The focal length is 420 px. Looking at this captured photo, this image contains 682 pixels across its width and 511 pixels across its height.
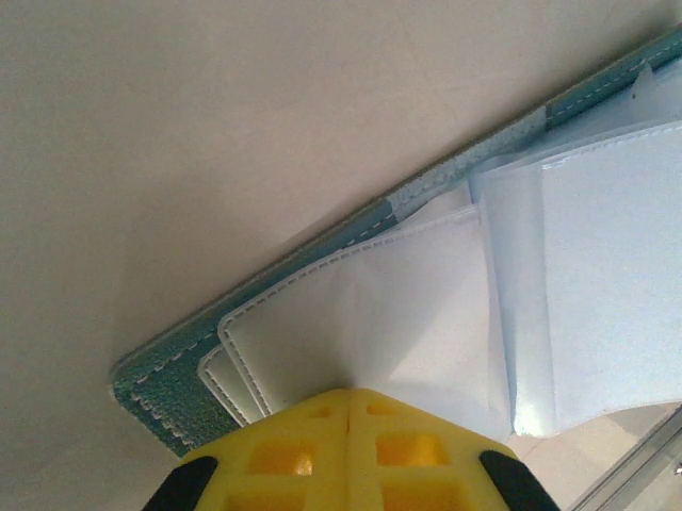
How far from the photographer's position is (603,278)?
100 mm

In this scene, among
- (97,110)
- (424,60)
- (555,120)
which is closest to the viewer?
(97,110)

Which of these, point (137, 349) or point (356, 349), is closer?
point (137, 349)

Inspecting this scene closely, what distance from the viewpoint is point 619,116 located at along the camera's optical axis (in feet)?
0.308

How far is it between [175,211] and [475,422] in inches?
4.14

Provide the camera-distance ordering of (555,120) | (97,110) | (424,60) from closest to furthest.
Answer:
1. (97,110)
2. (424,60)
3. (555,120)

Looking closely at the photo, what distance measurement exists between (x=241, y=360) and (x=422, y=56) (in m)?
0.065

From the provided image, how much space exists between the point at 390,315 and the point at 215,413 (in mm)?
40

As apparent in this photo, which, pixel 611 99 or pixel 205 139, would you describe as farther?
pixel 611 99

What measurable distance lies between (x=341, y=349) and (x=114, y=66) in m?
0.063

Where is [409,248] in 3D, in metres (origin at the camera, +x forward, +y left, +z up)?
(0.087, -0.014, 0.001)

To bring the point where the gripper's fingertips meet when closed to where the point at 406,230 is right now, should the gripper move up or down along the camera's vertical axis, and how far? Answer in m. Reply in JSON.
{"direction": "up", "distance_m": 0.040}

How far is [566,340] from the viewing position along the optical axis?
108 millimetres

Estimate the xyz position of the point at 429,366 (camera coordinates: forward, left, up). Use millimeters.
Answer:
(103, -22, -27)

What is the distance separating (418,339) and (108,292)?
6.5 cm

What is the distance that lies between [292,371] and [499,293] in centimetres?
5.4

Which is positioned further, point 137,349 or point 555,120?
point 555,120

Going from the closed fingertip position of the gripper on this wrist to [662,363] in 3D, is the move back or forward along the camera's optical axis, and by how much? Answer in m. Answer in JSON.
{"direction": "forward", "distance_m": 0.021}

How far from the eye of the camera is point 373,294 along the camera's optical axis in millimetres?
86

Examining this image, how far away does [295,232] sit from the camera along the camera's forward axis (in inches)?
2.96

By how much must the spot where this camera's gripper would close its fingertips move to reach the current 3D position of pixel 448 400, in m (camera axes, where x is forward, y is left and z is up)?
(0.019, -0.027, -0.004)

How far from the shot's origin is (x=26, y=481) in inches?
2.63

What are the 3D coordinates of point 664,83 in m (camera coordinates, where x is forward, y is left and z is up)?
(0.100, -0.077, 0.041)

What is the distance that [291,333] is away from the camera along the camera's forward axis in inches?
3.17

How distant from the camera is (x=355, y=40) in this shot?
0.068 meters

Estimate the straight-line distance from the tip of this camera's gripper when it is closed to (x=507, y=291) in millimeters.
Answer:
48

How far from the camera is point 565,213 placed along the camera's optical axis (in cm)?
9.1
